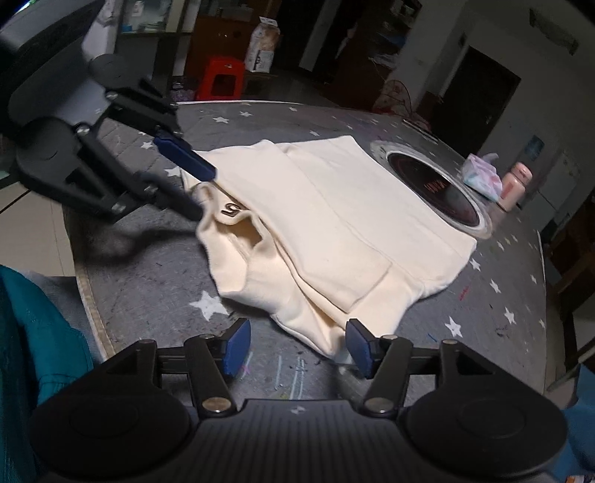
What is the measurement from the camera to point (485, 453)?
3.1 cm

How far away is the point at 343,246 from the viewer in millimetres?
236

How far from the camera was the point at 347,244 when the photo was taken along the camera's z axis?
0.783ft

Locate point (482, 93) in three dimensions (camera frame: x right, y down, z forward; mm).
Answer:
(3036, -2689, 3162)

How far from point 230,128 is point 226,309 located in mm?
296

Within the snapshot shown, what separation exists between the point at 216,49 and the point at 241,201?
2169mm

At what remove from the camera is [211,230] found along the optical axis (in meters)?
0.202

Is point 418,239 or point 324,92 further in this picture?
point 324,92

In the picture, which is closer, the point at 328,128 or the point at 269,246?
the point at 269,246

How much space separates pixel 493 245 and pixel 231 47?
7.414 feet

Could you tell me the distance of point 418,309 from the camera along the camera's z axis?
23.9 centimetres

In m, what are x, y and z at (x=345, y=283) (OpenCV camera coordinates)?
(0.037, 0.020, 0.206)

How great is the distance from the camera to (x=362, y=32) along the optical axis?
2.727 metres

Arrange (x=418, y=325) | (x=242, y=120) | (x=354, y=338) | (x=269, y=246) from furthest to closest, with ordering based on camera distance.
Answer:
(x=242, y=120)
(x=418, y=325)
(x=269, y=246)
(x=354, y=338)

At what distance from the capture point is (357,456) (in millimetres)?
39

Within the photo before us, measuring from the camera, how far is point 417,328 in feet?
0.731

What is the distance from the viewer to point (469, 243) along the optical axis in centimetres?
33.9

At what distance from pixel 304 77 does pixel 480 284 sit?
4.968 m

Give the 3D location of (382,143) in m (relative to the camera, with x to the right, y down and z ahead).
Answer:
(0.189, -0.251, 0.556)

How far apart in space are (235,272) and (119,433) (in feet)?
0.515

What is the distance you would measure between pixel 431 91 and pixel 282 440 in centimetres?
482.1

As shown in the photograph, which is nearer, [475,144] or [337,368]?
[337,368]

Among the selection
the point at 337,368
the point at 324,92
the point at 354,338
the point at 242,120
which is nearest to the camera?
the point at 354,338
